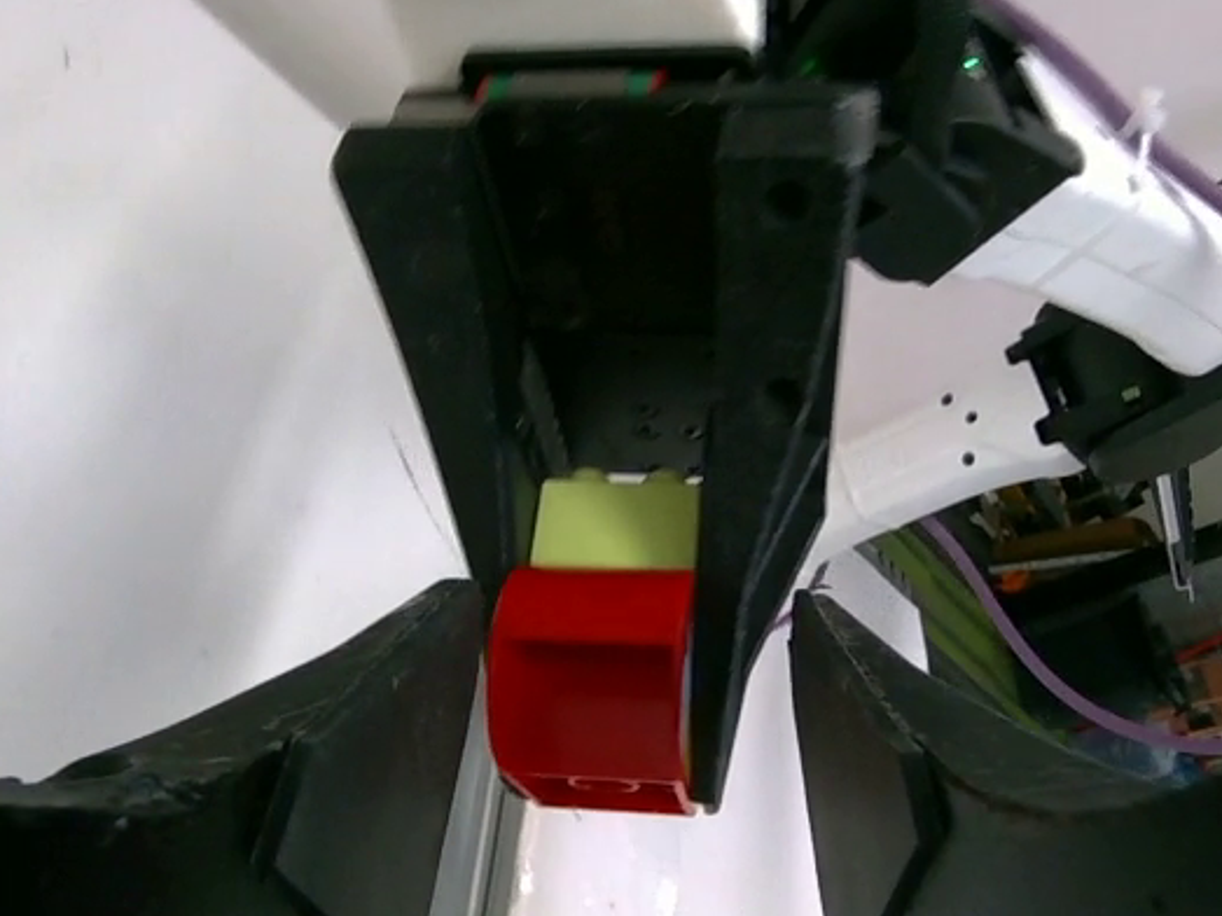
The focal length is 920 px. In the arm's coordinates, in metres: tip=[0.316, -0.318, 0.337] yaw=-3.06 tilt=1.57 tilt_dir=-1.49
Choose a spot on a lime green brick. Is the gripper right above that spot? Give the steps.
Lime green brick: pixel (596, 524)
Going straight down, the gripper lands at: (591, 624)
Gap right in the image ≈ 0.005 m
Gap up in the image ≈ 0.028 m
Image right, in the arm's axes = (cos(yaw), sin(yaw)) = (cos(-3.06), sin(-3.06)) = (-0.997, -0.082)
Image up, in the arm's axes = (-sin(yaw), cos(yaw)) = (0.082, -0.997)
Move = gap right * image right + gap up * image up = 0.005 * (-0.997, -0.082) + 0.028 * (0.082, -0.997) = (-0.003, -0.028) m
Target = tip + move = (0.316, -0.318) + (-0.003, -0.028) = (0.313, -0.346) m
Length of the move = sqrt((-0.003)^2 + (-0.028)^2) = 0.028 m
Lined up (within 0.02 m)? 0.028 >= 0.02, so no
